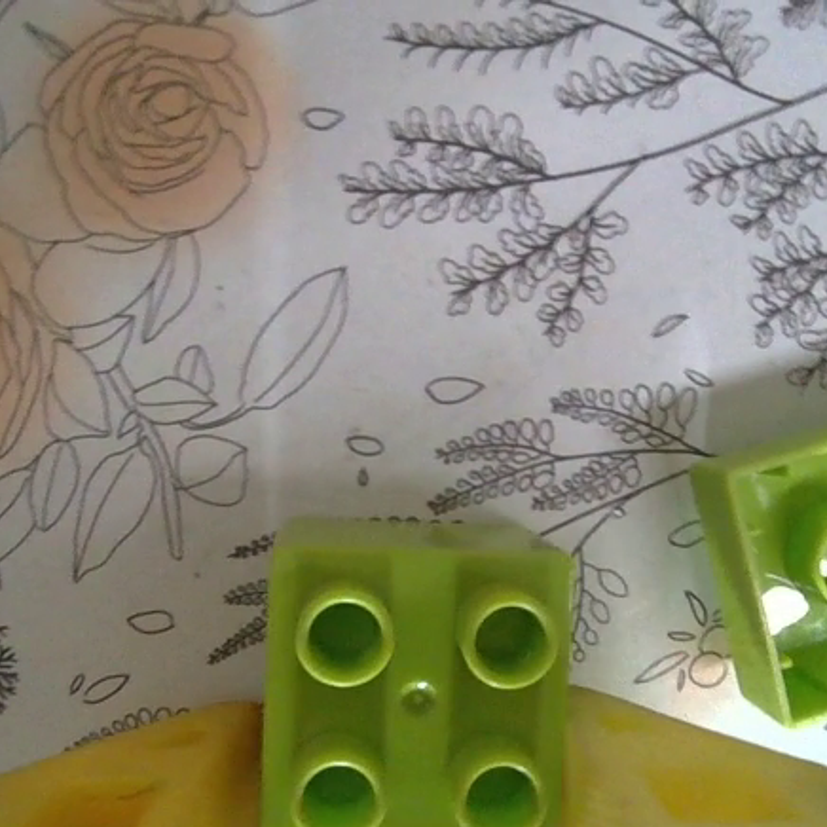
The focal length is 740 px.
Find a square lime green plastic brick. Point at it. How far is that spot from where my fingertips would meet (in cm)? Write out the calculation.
Where the fingertips would meet: at (400, 726), depth ≈ 9.4 cm
Square lime green plastic brick: at (420, 636), depth ≈ 7.5 cm
Ahead = object depth - fingertip depth = 7.5 - 9.4 = -1.9 cm
Right of the fingertips ≈ 0.2 cm
Down from the fingertips ≈ -1.6 cm
Straight-line distance = √(ahead² + right² + down²) = √((-1.9)² + 0.2² + (-1.6)²) = 2.5 cm
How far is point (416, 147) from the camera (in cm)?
9.1
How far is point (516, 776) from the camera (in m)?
0.077
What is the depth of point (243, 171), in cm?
9.0
